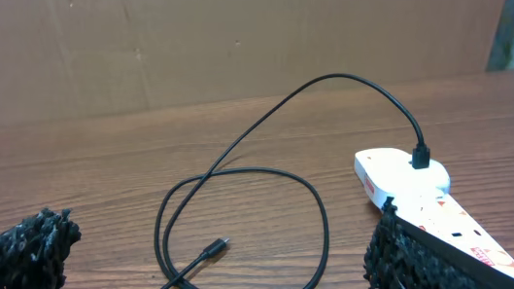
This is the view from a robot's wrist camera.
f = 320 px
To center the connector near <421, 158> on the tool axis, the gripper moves 0.181 metres right and 0.086 metres down.
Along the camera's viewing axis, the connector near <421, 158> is 0.288 metres out.
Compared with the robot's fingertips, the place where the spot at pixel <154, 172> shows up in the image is higher.
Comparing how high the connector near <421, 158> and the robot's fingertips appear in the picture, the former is higher.
